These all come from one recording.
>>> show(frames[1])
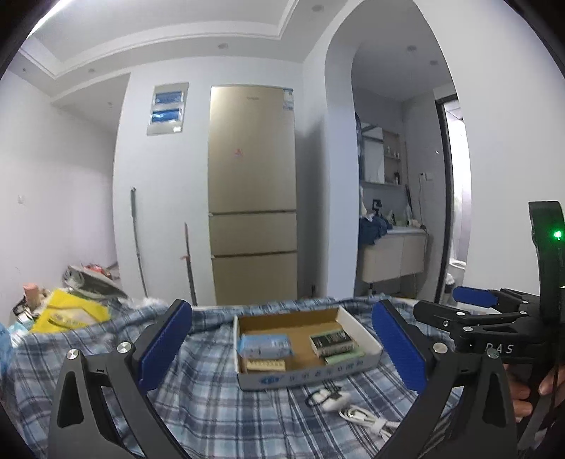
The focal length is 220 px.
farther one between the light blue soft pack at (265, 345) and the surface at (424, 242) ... the surface at (424, 242)
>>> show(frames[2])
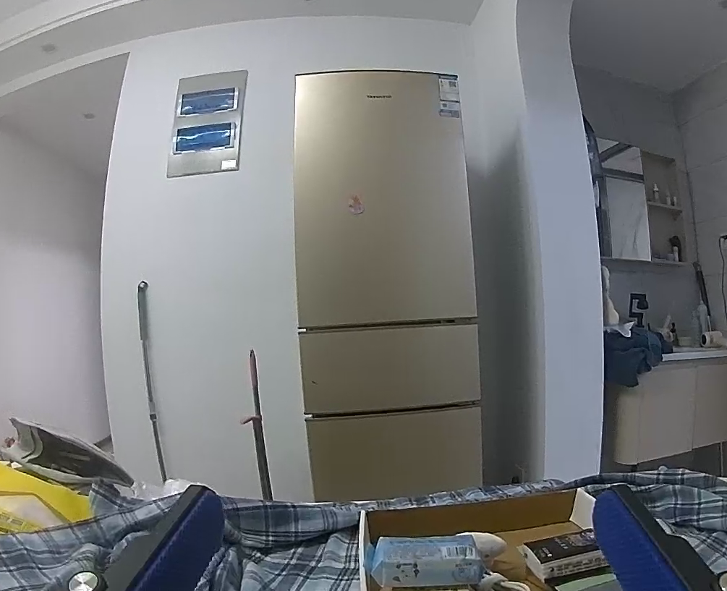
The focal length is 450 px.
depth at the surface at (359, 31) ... 1.9 m
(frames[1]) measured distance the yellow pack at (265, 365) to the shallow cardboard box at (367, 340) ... 0.2 m
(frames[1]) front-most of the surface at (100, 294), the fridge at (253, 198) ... the surface at (100, 294)
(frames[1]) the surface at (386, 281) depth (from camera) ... 2.2 m
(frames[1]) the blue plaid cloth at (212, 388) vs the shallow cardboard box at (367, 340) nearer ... the blue plaid cloth
